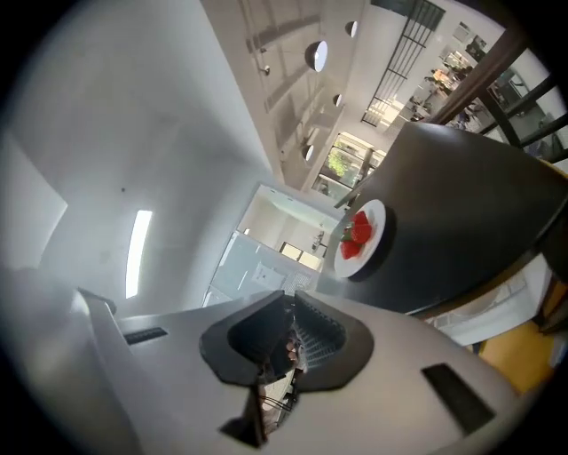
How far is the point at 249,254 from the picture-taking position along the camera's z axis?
82.81 inches

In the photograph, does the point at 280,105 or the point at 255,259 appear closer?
the point at 255,259

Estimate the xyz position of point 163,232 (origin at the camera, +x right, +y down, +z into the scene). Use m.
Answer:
(-2.231, 0.110, 1.927)

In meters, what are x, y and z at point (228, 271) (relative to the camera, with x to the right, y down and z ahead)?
(-0.983, 0.763, 2.095)

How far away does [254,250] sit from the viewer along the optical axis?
82.92 inches

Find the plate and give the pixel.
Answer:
(377, 213)

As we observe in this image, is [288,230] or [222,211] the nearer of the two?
[222,211]

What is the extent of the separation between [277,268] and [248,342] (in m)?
2.087

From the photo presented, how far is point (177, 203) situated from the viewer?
6.722ft

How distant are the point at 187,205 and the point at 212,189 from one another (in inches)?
23.00

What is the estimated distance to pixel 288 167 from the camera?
14.161 feet

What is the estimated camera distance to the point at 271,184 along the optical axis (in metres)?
2.147

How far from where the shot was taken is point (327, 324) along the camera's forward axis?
64 mm

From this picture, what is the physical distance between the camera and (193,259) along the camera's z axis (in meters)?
2.096

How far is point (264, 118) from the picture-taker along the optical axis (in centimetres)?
107.5

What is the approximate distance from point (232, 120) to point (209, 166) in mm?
1472

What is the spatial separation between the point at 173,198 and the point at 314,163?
418.3 centimetres

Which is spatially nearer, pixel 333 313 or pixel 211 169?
pixel 333 313
